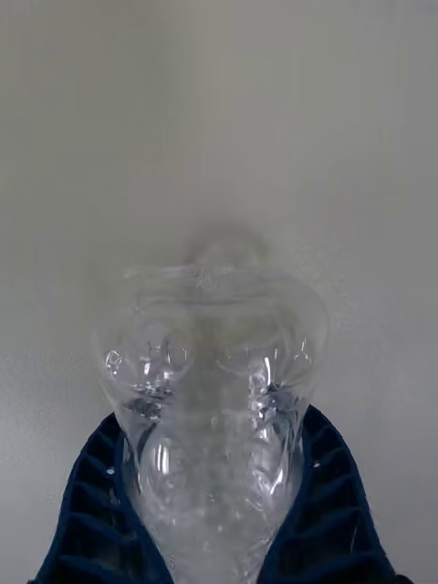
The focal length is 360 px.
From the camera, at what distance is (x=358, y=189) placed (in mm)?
129

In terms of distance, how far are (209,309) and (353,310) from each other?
0.183 feet

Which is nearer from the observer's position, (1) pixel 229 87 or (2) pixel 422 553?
(1) pixel 229 87

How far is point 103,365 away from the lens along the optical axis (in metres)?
0.14

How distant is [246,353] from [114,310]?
54 mm

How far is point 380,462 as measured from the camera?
152mm

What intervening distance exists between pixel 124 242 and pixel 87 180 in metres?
0.03

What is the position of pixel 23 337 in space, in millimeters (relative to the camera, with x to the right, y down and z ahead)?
(-75, 17, 137)

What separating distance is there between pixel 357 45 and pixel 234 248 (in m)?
0.08

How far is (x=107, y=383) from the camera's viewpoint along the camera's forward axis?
0.14 metres

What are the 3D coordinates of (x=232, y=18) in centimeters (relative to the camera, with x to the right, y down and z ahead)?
(0.5, -9.1, 11.7)

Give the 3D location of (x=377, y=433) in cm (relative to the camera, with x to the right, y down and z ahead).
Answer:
(6.7, 5.9, 14.9)

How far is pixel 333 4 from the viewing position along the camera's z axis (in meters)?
0.12

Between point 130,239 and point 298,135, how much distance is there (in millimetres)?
70

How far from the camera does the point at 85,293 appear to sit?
135mm

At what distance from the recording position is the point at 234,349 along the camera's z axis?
0.14 metres

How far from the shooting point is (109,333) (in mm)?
140

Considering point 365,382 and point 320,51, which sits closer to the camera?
point 320,51

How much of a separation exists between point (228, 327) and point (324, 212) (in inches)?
2.19

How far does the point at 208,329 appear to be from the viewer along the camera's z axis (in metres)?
0.14

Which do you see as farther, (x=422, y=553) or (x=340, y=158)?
(x=422, y=553)
